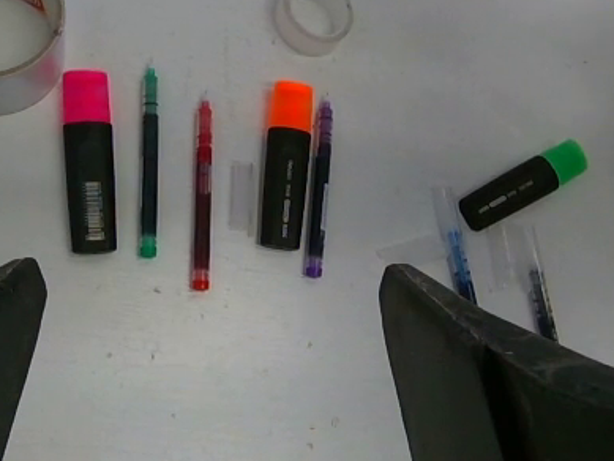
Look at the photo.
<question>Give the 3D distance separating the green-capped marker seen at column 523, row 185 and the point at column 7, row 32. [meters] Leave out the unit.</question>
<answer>0.343</answer>
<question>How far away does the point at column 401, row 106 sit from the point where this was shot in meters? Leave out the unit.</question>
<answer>0.431</answer>
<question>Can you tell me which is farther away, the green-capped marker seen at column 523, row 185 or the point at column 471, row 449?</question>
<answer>green-capped marker seen at column 523, row 185</answer>
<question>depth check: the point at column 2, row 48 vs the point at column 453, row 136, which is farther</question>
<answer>point at column 453, row 136</answer>
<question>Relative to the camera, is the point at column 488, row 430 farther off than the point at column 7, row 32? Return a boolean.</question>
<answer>false</answer>
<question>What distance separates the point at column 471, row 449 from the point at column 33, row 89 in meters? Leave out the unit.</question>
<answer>0.305</answer>
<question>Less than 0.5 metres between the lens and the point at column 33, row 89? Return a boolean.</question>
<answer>true</answer>
